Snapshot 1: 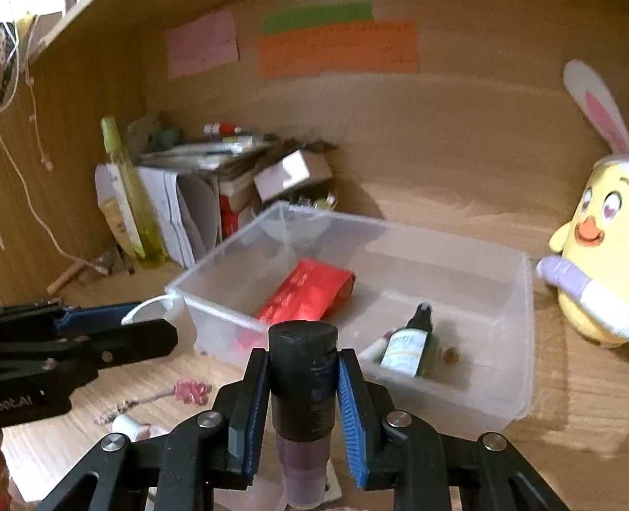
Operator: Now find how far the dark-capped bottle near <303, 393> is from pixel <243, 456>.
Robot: Somewhere around 4.2 cm.
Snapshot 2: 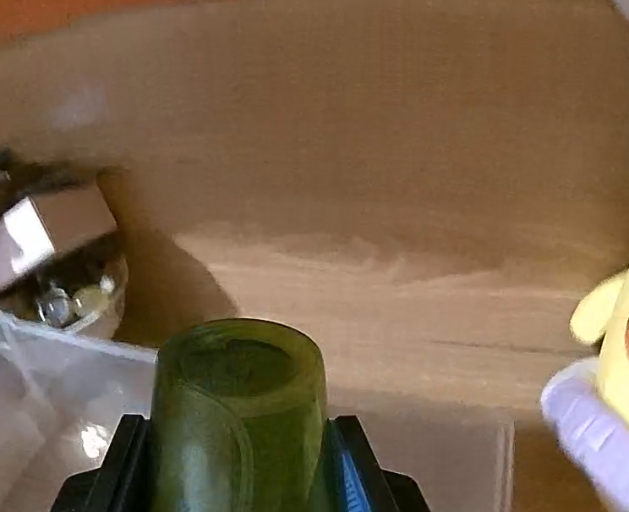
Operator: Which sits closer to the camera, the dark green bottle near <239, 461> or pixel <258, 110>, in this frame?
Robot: Closer: the dark green bottle near <239, 461>
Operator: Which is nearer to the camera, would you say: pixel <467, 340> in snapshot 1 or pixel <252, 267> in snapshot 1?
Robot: Closer: pixel <467, 340> in snapshot 1
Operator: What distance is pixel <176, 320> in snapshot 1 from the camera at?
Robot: I'd estimate 14.8 cm.
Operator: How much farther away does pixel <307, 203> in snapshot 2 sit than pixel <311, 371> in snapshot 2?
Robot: The gap is 19.4 cm.
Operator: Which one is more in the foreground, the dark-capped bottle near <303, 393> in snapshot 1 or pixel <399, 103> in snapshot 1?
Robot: The nearer one is the dark-capped bottle near <303, 393> in snapshot 1.
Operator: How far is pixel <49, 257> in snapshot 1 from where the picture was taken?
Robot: 37.1 cm.
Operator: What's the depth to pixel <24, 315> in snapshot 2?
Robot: Its depth is about 27.5 cm.
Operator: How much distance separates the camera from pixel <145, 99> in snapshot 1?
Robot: That's 47.8 cm.
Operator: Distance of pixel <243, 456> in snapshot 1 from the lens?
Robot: The depth is 6.3 cm.
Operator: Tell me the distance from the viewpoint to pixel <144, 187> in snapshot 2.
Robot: 31.7 cm from the camera.
